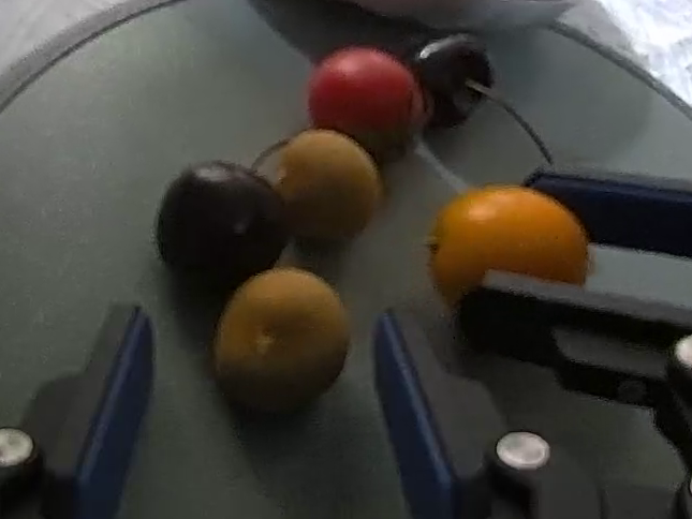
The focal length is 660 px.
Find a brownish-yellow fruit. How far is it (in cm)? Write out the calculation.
Pixel: (281, 337)
Opposite edges: (261, 413), (302, 271)
Size in pixels = √((302 - 261)² + (413 - 271)²) = 148 px
Actual size ≈ 2.8 cm
Depth = focal length × actual size / size in pixels = 660 × 2.8 / 148 = 12.5 cm
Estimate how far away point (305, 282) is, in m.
0.124
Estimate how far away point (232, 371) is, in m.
0.117
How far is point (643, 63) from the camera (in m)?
0.253
